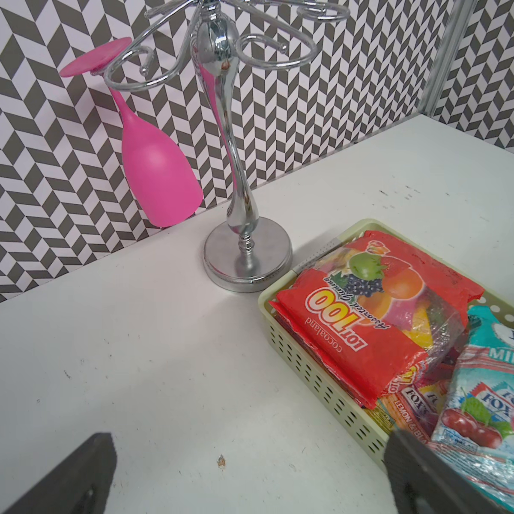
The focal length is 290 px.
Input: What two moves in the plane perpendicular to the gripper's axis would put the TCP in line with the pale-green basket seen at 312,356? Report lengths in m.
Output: 0.077 m right, then 0.111 m down
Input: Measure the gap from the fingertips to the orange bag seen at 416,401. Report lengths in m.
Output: 0.233 m
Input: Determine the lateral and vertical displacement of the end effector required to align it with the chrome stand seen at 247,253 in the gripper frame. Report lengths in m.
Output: 0.020 m right, then 0.090 m down
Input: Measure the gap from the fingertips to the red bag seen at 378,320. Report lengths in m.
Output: 0.224 m
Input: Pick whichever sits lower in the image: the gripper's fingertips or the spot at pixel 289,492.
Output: the spot at pixel 289,492
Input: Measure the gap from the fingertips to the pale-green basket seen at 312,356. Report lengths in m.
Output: 0.212 m
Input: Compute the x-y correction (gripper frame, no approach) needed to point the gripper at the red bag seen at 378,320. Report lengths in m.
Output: 0.135 m right, then 0.071 m down
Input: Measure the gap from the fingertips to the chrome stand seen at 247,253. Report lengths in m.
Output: 0.374 m
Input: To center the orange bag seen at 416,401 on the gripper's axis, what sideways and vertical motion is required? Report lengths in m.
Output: 0.159 m right, then 0.121 m down
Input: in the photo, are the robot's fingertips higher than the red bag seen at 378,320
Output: no
